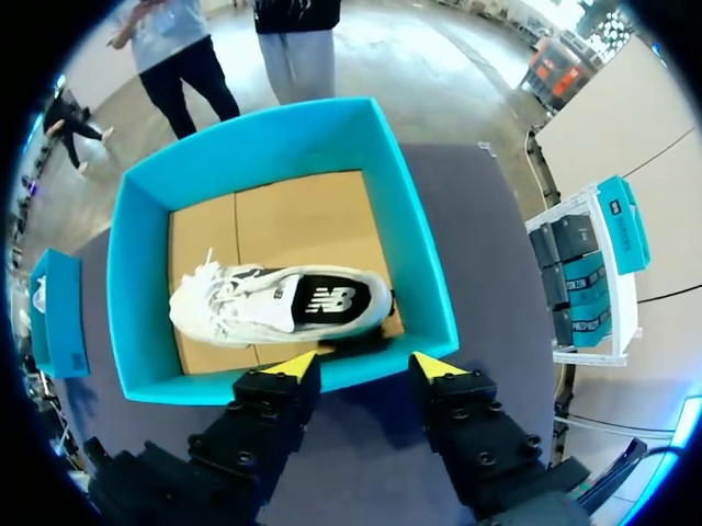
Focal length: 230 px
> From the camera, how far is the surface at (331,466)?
25.7 centimeters
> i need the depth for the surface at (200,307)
19.6 centimeters
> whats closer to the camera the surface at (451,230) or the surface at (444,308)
the surface at (444,308)
